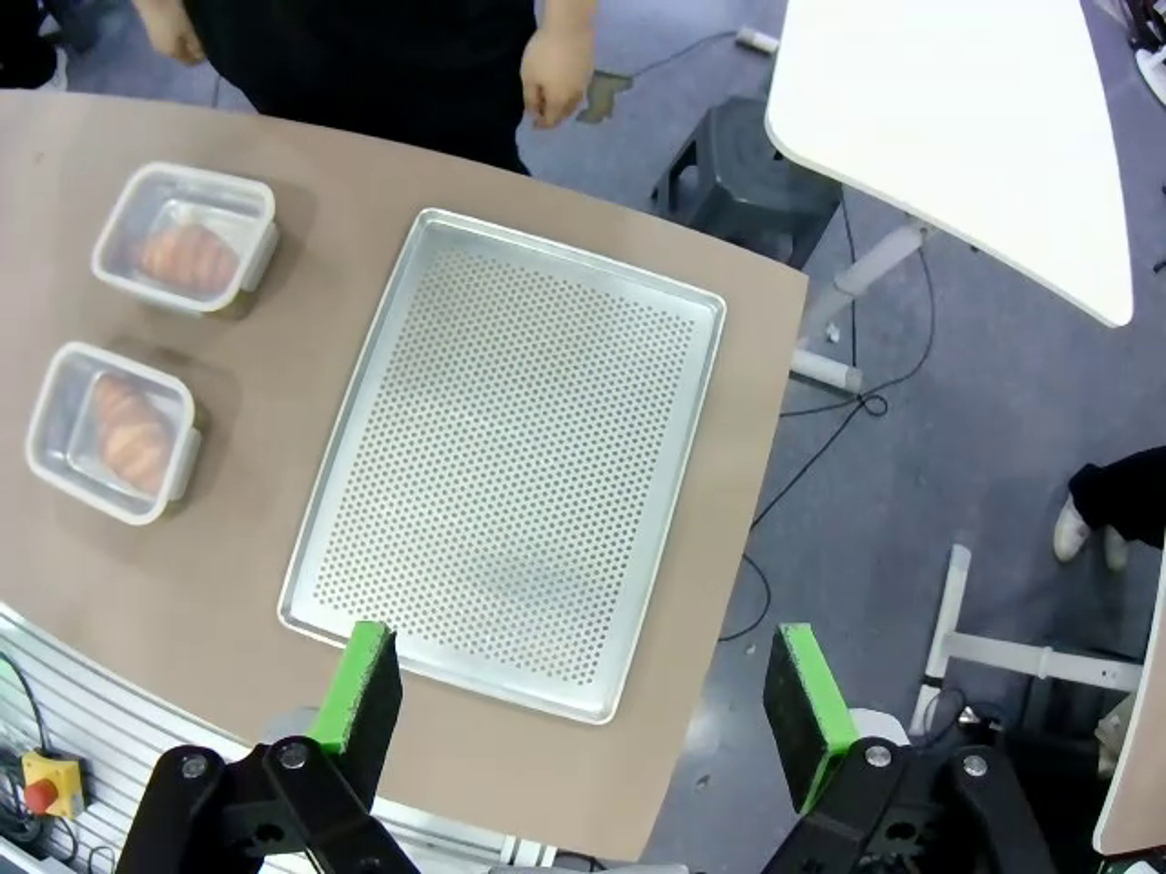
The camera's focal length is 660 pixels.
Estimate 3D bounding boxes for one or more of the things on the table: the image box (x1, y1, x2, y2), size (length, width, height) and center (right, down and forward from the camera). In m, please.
clear plastic container: [26, 342, 202, 526]; [0.210, 0.140, 0.062]; [-0.437, -0.004, 0.512] m

